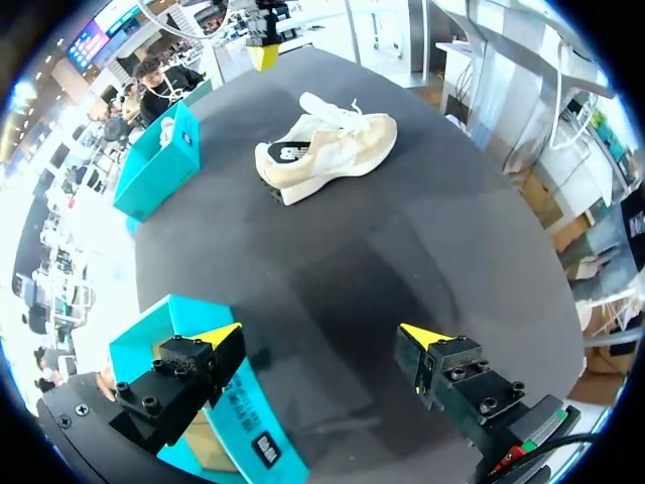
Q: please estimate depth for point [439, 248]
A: 31.5 cm
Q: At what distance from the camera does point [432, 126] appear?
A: 40.0 cm
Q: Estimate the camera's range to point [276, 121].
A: 51.4 cm
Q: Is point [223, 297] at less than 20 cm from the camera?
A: no
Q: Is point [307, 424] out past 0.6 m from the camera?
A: no
